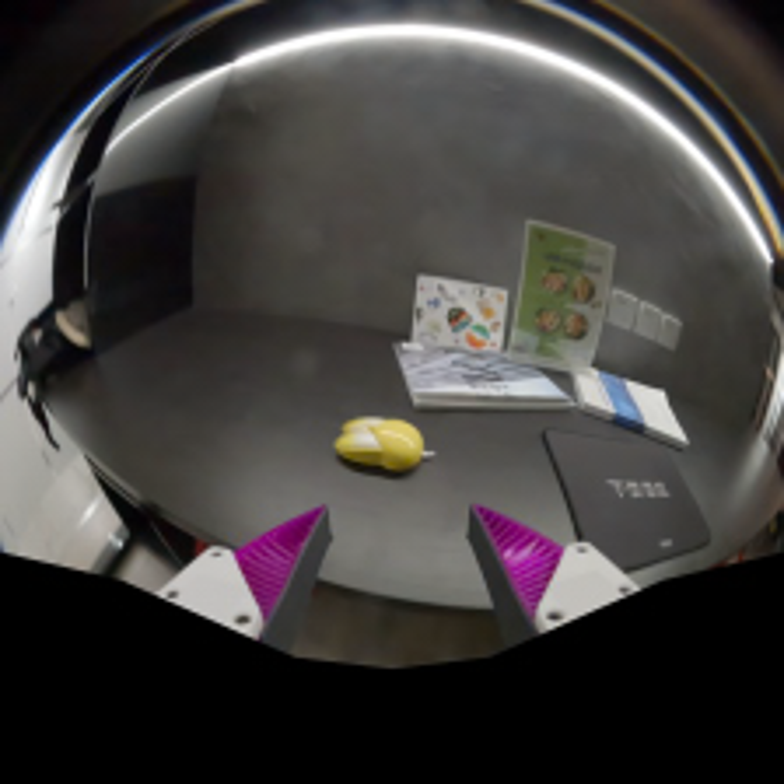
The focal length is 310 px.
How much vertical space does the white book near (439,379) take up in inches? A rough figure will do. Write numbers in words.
one inch
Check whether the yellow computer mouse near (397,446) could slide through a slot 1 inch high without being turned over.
no
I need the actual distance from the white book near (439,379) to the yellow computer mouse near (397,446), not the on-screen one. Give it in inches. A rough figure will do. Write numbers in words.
nine inches
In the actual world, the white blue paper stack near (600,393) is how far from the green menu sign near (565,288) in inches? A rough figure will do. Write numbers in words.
nine inches
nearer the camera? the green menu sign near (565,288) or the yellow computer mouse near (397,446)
the yellow computer mouse
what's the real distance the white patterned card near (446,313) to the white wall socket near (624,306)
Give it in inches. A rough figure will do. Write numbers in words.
nineteen inches
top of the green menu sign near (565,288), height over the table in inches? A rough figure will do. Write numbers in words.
twelve inches
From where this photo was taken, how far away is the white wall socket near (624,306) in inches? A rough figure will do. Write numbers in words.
twenty-three inches
